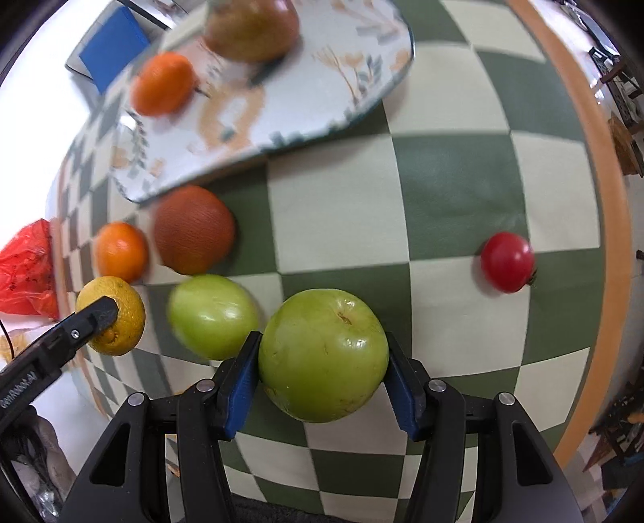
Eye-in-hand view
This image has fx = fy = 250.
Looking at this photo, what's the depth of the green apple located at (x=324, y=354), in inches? 3.3 inches
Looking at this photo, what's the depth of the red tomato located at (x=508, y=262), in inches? 3.8 inches
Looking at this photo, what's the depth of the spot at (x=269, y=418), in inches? 6.9 inches
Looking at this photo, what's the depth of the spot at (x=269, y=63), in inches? 5.0 inches
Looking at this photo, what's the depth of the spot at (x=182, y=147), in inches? 6.2 inches
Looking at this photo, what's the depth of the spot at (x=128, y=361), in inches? 9.5 inches
